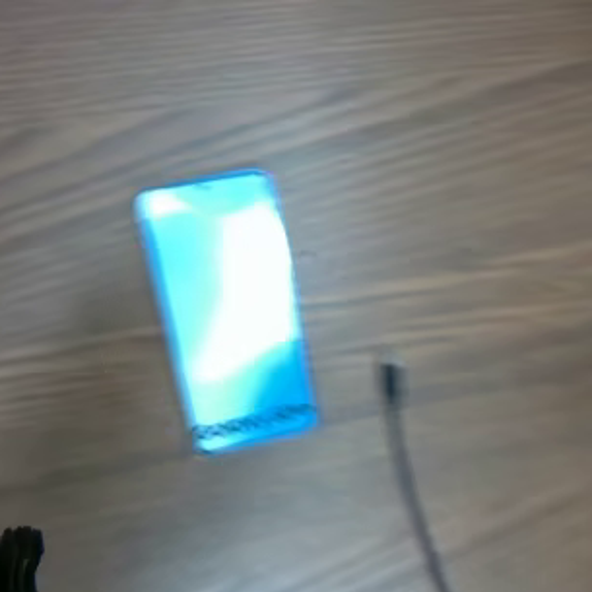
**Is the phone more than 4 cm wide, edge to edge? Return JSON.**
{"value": true}

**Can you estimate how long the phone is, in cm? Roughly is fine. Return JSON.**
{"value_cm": 16}

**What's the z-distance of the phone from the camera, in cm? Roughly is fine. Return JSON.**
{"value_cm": 36}

